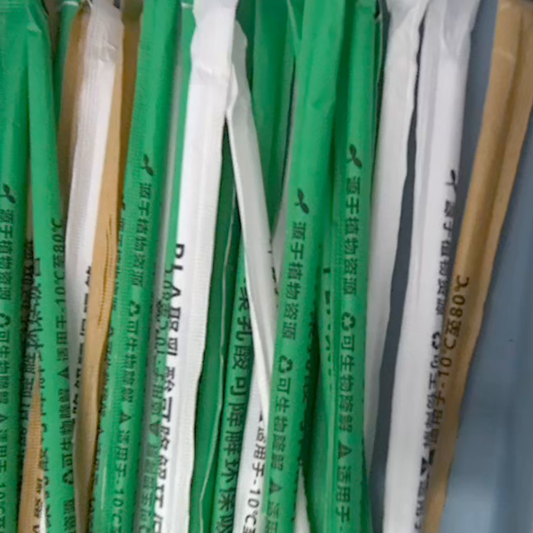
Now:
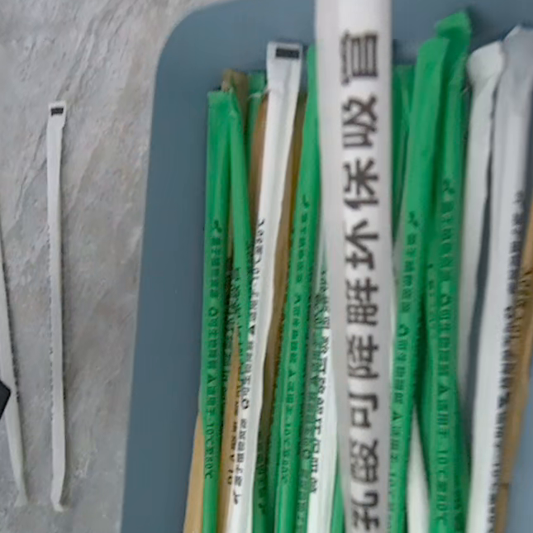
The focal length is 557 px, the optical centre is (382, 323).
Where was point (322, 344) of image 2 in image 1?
[167, 377]
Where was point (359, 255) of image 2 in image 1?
moved
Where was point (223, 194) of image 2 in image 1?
[14, 147]
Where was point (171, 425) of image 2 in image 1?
out of view
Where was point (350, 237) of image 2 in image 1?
moved
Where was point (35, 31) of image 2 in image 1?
out of view
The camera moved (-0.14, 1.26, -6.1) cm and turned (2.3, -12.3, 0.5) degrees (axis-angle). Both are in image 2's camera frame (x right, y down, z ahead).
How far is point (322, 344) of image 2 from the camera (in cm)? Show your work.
Same point in image 1: (167, 377)
Lens distortion: small
With the camera's turn undone = (167, 377) rotated by (-2.3, 12.3, -0.5) degrees = (296, 397)
Parallax in y = 397 - 344 = 53 px
Pixels from centre = 397 - 323 = 74 px
Depth = (focal length * move down - pixels from centre * move ahead) / parallax = (557 * 1.26 - 74 * (-6.1)) / 53 = (701.82 - (-451.4)) / 53 = 1153.22 / 53 = 21.8 cm
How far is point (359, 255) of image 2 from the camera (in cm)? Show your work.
Same point in image 1: it moved, so can't triangulate
Depth ~ 6.6 cm
